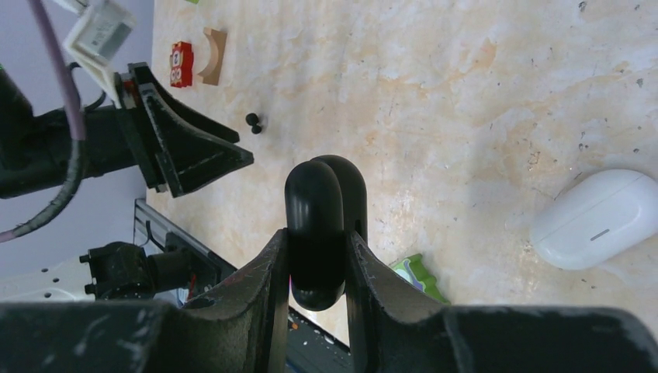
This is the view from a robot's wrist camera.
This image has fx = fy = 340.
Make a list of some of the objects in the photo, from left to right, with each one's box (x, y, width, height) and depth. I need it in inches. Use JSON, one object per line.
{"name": "red toy block", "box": [170, 41, 24, 47], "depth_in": 21.4}
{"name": "wooden arch block", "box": [197, 27, 30, 58], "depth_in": 18.6}
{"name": "small black knob", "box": [245, 113, 17, 21], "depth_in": 16.6}
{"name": "white computer mouse", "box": [531, 169, 127, 101], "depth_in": 6.9}

